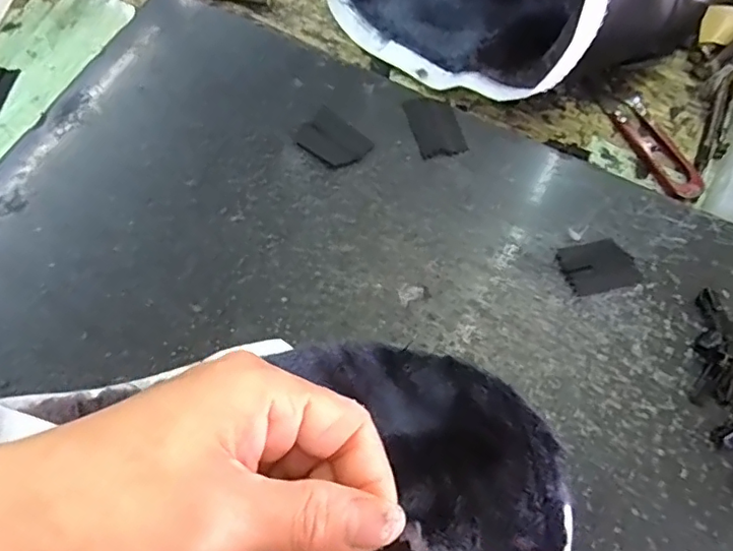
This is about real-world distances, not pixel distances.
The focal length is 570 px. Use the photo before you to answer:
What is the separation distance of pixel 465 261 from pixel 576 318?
0.212 ft

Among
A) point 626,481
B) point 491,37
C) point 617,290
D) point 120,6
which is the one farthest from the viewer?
point 120,6

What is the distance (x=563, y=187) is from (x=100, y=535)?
11.18 inches

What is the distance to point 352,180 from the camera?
12.98 inches

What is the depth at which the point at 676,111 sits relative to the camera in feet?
1.24

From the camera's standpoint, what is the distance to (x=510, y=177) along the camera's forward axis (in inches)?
12.95

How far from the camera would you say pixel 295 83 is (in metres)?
0.35

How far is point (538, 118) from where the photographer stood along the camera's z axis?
14.91 inches

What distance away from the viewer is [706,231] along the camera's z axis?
1.029 ft

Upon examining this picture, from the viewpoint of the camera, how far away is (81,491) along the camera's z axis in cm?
13.5

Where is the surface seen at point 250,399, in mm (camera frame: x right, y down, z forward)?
(-32, 34, 156)

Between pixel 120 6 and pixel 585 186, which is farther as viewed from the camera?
pixel 120 6

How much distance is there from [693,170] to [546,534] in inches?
10.04

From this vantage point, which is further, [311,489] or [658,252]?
[658,252]

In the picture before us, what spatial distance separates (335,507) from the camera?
0.514 feet

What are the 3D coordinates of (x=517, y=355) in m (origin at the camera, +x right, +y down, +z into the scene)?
(0.077, 0.041, 0.290)

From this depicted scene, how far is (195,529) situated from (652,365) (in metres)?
0.24

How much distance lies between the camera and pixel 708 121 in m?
0.37

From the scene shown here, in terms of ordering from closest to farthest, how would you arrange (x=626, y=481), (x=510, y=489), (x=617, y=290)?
(x=510, y=489), (x=626, y=481), (x=617, y=290)

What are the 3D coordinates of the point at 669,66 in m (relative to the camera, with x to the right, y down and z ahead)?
(0.210, -0.144, 0.392)

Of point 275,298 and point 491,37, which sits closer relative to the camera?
point 275,298

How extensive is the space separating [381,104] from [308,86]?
0.152 ft

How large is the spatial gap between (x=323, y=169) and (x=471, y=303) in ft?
0.38
